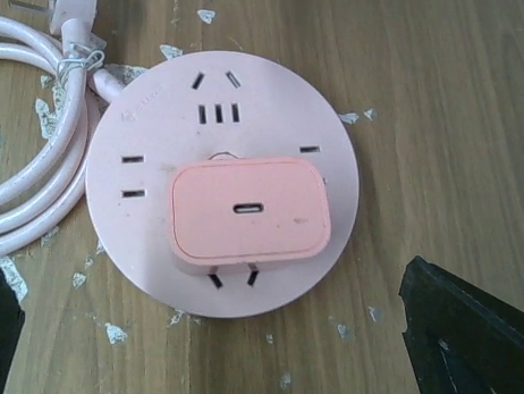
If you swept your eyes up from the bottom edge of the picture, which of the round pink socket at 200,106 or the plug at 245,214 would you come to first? The plug
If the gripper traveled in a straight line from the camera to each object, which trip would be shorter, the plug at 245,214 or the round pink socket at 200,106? The plug
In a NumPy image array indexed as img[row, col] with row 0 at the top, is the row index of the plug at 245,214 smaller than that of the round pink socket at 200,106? No
